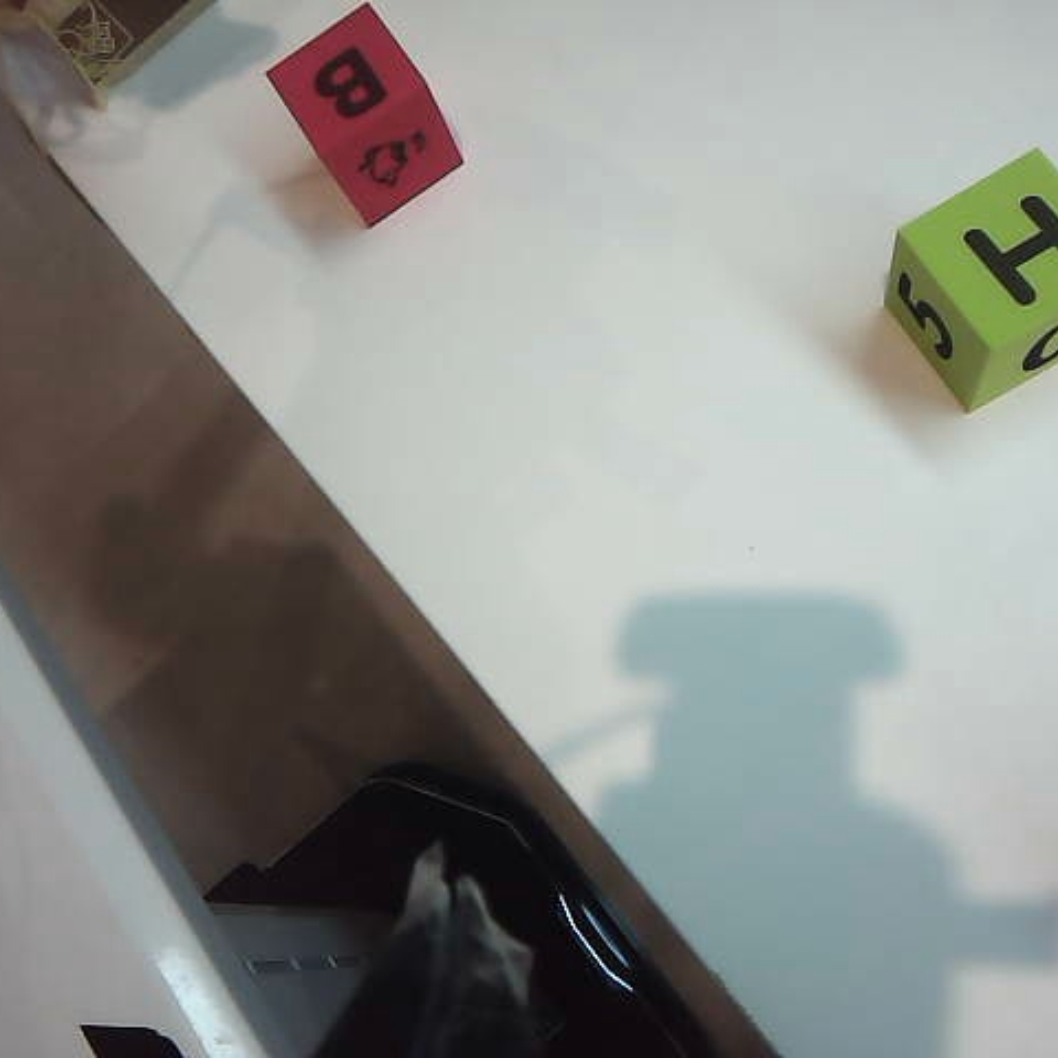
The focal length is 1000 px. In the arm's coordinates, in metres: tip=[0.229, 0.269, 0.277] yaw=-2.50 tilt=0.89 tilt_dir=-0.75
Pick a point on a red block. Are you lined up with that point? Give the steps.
Red block: pixel (351, 89)
Where the gripper would land if lowered vertically: (691, 882)
Gap right in the image ≈ -0.117 m
Gap up in the image ≈ 0.286 m
Image right, in the arm's axes = (cos(yaw), sin(yaw)) = (cos(-2.50), sin(-2.50)) = (-0.801, -0.598)
Image up, in the arm's axes = (-sin(yaw), cos(yaw)) = (0.598, -0.801)
Move = gap right × image right + gap up × image up = -0.117 × (-0.801, -0.598) + 0.286 × (0.598, -0.801) = (0.265, -0.159) m
Goal = tip + move = (0.229, 0.269) + (0.265, -0.159) = (0.494, 0.110) m
Distance to move = √(0.265² + (-0.159)²) = 0.309 m
Lined up (within 0.02 m)? 0.309 ≥ 0.02, so no
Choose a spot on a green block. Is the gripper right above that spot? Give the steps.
Green block: pixel (1008, 276)
Where the gripper would land if lowered vertically: (691, 882)
Gap right in the image ≈ 0.106 m
Gap up in the image ≈ 0.178 m
Image right, in the arm's axes = (cos(yaw), sin(yaw)) = (cos(-2.50), sin(-2.50)) = (-0.801, -0.598)
Image up, in the arm's axes = (-sin(yaw), cos(yaw)) = (0.598, -0.801)
Move = gap right × image right + gap up × image up = 0.106 × (-0.801, -0.598) + 0.178 × (0.598, -0.801) = (0.022, -0.206) m
Goal = tip + move = (0.229, 0.269) + (0.022, -0.206) = (0.251, 0.063) m
Distance to move = √(0.022² + (-0.206)²) = 0.207 m
Lined up (within 0.02 m)? 0.207 ≥ 0.02, so no
